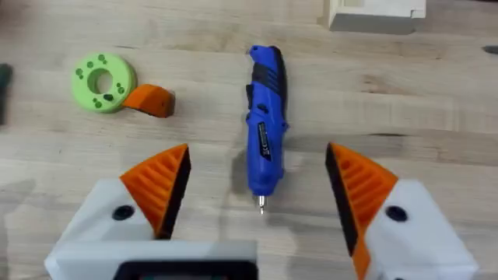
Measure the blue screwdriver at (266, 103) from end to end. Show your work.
Real size ≈ 20.0 cm
Opposite edges: (266, 46), (268, 195)
Apparent size = √((268 - 266)² + (195 - 46)²) = 149 px
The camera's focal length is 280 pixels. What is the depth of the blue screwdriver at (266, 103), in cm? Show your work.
Distance = focal length × real size / apparent size = 280 × 20.0 / 149 = 37.6 cm
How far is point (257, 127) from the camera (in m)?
0.37
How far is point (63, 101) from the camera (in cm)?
43.0
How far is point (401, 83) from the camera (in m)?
0.41
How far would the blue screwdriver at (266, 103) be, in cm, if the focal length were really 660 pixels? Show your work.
Distance = focal length × real size / apparent size = 660 × 20.0 / 149 = 88.6 cm
